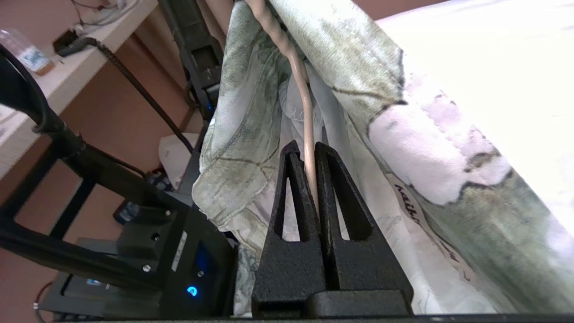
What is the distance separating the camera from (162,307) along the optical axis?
0.900 ft

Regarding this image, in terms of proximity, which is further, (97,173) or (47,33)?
(47,33)

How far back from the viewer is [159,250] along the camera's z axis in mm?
281

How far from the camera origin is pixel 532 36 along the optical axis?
0.506m

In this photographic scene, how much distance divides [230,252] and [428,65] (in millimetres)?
514

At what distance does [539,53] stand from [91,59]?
3.968ft

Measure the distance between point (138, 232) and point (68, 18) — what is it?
136.1cm

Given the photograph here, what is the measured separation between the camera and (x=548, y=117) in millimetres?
401

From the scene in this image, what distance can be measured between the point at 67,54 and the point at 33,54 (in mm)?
97

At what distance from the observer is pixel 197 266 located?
0.358m

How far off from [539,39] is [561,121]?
201mm

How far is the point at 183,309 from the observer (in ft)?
1.040

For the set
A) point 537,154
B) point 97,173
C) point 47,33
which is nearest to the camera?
point 97,173

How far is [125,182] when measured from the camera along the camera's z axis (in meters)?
0.289

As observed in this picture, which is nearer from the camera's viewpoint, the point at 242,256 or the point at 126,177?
the point at 126,177

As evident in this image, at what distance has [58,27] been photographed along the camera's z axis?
1.170 metres

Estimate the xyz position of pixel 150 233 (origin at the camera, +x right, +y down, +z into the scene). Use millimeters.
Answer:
(-140, 73, 292)

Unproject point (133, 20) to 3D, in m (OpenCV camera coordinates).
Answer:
(-0.592, -0.543, 1.102)

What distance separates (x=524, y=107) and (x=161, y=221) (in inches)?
20.69

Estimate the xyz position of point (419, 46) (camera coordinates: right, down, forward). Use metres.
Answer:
(0.281, -0.243, 0.606)

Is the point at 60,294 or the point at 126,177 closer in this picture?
the point at 126,177

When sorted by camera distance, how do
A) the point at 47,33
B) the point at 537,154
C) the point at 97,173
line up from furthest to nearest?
the point at 47,33 → the point at 537,154 → the point at 97,173

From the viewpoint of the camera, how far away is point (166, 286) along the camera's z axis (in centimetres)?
28.1
